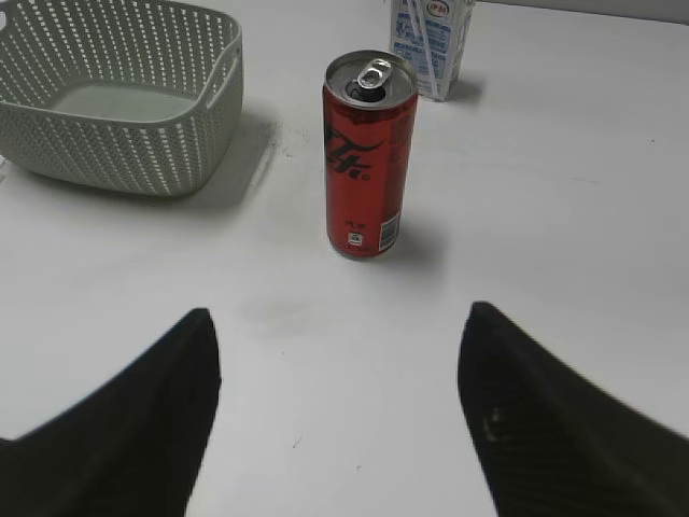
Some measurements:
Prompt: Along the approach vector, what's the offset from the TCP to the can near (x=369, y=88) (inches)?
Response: 7.7 inches

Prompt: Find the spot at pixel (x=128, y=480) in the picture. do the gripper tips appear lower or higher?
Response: Higher

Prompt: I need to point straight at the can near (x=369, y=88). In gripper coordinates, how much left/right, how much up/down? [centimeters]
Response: Right by 1.9 centimeters; up by 2.9 centimeters

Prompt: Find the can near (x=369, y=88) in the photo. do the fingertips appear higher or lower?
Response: Lower

